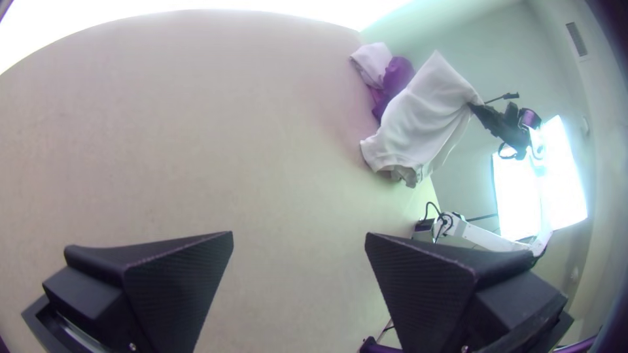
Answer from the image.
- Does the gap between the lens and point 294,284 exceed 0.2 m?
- yep
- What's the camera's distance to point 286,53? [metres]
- I'd say 0.400 m.
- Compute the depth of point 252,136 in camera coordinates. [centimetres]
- Somewhere near 31.3 cm.
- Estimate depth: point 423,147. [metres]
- About 0.450 m from the camera.
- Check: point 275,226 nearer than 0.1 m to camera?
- nope
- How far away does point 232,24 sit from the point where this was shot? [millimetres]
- 331 mm from the camera.
